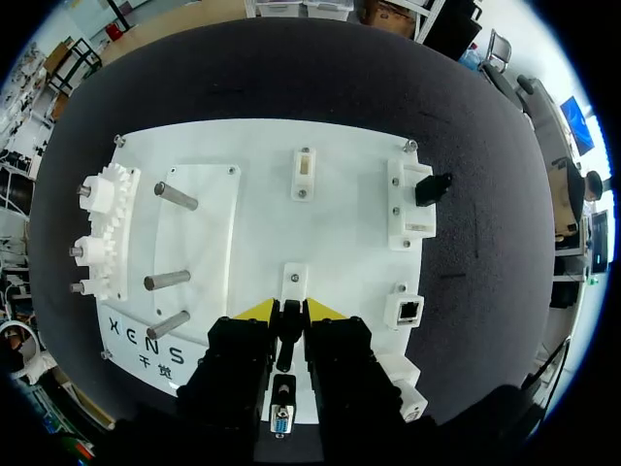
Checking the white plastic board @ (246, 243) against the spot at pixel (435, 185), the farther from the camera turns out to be the white plastic board @ (246, 243).
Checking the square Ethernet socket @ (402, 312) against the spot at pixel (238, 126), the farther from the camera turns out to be the spot at pixel (238, 126).
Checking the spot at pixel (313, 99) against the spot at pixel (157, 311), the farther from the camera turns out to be the spot at pixel (313, 99).
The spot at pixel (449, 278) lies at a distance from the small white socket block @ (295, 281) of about 14 centimeters.
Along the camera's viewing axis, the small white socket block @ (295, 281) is 13 centimeters out.
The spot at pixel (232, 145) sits 14 centimeters from the camera.
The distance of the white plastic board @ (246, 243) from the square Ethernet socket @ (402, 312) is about 11 centimeters.
